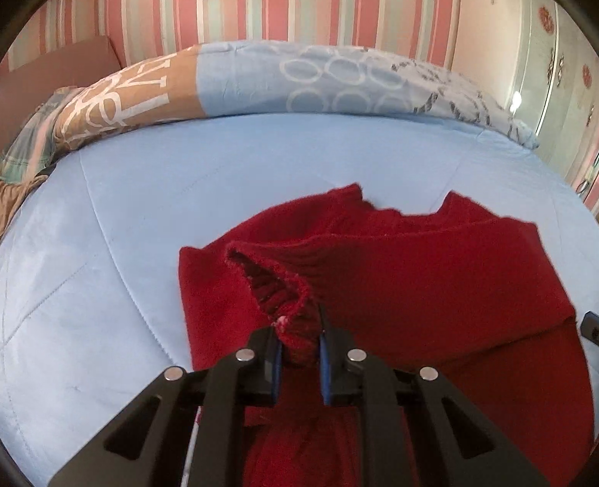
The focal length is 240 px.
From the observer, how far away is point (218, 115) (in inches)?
17.86

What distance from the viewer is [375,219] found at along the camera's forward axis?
21.9 centimetres

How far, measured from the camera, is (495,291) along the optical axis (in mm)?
141

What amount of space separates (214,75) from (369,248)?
0.500 m

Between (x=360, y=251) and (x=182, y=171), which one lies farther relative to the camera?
(x=182, y=171)

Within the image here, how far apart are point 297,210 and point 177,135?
36.6 centimetres

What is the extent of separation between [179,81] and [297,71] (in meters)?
0.268

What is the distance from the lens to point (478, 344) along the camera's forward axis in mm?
122

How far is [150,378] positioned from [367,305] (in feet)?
0.525

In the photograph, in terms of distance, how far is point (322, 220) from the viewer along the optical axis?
0.208 metres

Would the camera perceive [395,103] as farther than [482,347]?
Yes

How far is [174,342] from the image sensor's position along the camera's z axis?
147 millimetres

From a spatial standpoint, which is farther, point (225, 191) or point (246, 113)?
point (246, 113)

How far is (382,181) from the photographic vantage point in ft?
0.942

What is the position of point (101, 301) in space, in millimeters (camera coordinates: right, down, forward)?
(-188, 54, 161)

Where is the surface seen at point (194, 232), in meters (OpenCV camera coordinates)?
(-0.106, -0.011, 0.224)

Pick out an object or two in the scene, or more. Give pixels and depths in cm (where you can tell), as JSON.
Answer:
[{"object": "cupboard door", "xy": [559, 65]}, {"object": "light blue quilt", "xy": [106, 234], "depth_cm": 22.0}, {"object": "red sweater", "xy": [432, 287], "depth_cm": 14.4}, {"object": "striped wall", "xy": [259, 19]}]

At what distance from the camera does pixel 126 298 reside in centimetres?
16.7
